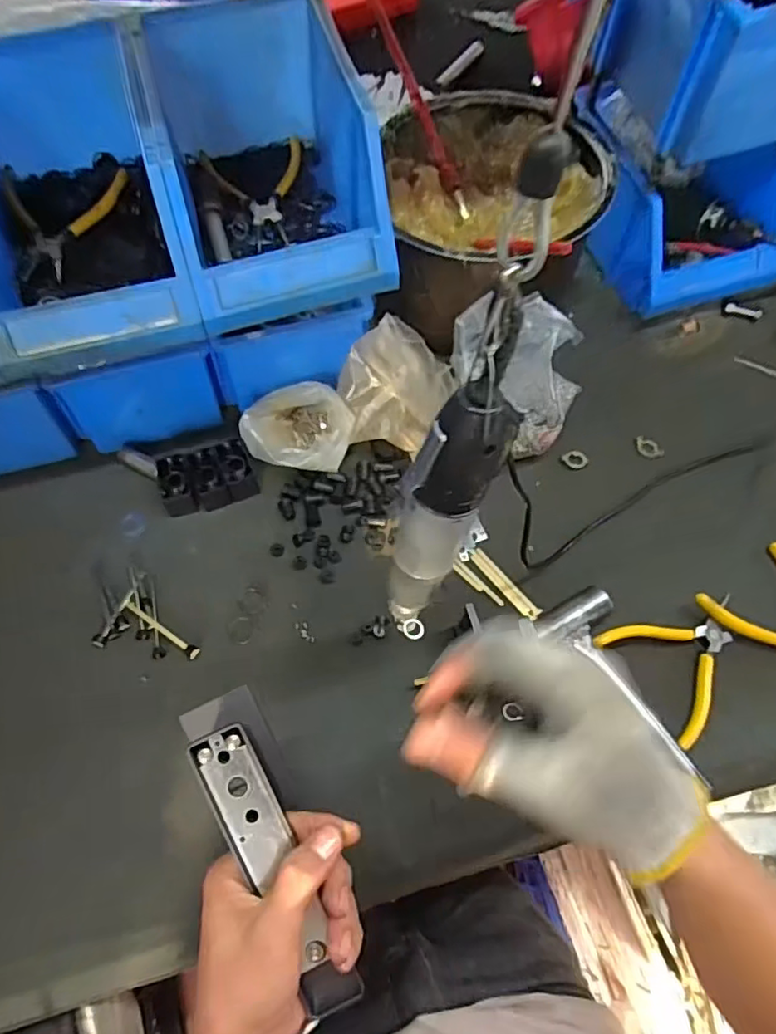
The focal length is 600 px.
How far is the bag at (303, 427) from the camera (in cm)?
58.8
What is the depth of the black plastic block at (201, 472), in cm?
58.4
